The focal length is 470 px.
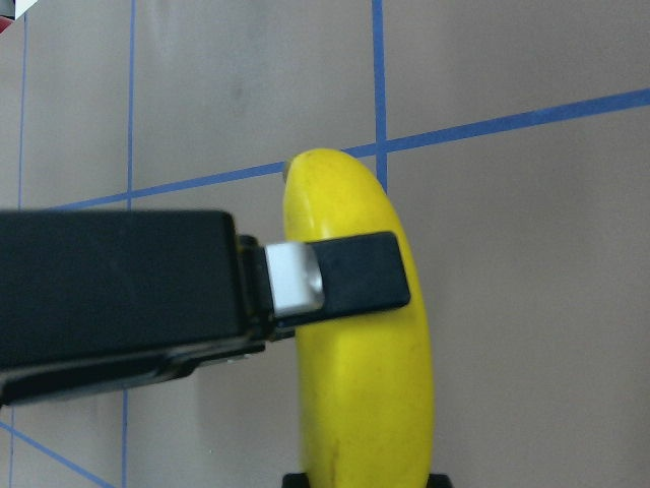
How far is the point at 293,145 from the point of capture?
453 millimetres

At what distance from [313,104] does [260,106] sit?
7.2cm

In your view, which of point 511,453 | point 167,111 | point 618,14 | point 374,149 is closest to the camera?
point 618,14

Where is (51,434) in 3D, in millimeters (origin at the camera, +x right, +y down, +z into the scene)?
(-449, 315, 765)

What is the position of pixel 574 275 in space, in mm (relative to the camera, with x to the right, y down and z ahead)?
(158, 21, 298)

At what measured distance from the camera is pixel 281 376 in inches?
17.78

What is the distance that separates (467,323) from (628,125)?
0.163 metres

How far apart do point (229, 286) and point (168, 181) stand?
530 mm

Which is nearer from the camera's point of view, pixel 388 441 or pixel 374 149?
pixel 388 441

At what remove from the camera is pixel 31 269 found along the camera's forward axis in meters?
0.076

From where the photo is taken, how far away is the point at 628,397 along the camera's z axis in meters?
0.277

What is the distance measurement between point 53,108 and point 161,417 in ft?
1.874

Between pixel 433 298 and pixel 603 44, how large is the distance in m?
0.201

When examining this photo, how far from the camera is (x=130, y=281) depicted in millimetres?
83

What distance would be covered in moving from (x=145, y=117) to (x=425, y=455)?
60.7 cm

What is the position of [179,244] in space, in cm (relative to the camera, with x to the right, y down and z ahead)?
(-2.8, 0.0, 8.9)

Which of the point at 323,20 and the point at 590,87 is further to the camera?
the point at 323,20

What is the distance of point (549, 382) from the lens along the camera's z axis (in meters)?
0.304

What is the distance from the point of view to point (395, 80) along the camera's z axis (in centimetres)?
38.4

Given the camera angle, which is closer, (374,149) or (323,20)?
(374,149)

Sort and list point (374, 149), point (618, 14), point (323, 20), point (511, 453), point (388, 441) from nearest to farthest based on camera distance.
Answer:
point (388, 441) < point (618, 14) < point (511, 453) < point (374, 149) < point (323, 20)

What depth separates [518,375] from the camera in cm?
31.6

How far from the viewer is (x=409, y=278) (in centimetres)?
12.2
